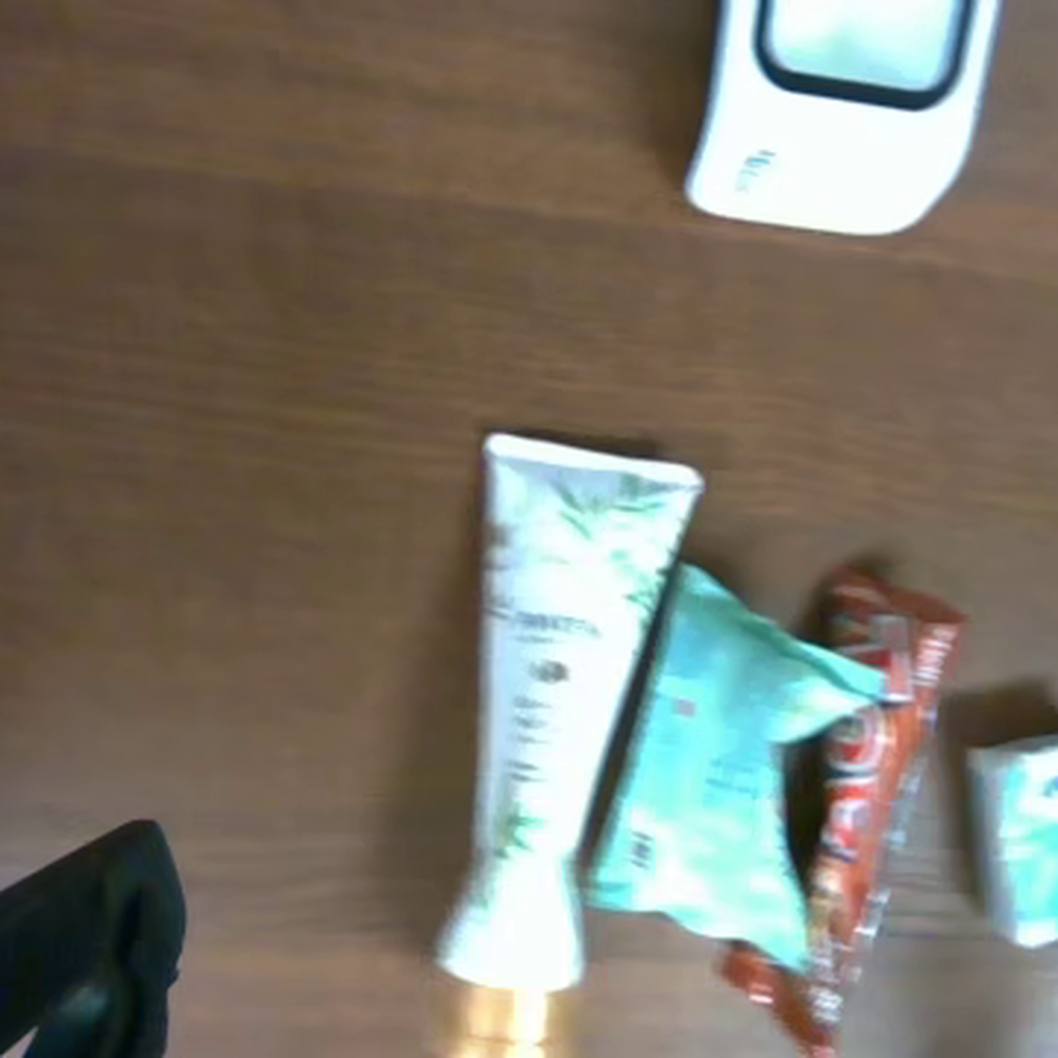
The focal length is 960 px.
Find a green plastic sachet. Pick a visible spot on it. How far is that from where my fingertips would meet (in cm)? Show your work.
Where the fingertips would meet: pixel (649, 869), depth ≈ 9.5 cm
Green plastic sachet: pixel (750, 689), depth ≈ 33.0 cm
Ahead = object depth - fingertip depth = 33.0 - 9.5 = 23.5 cm
Right of the fingertips ≈ 3.3 cm
Down from the fingertips ≈ 2.1 cm
Total distance = sqrt(ahead^2 + right^2 + down^2) = sqrt(23.5^2 + 3.3^2 + 2.1^2) = 23.8 cm
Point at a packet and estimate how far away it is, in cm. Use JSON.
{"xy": [894, 627], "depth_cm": 35.9}
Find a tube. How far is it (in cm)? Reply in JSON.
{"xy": [586, 509], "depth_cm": 34.2}
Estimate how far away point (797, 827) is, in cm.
37.4
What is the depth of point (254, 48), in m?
0.352
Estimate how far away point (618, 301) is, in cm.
37.3
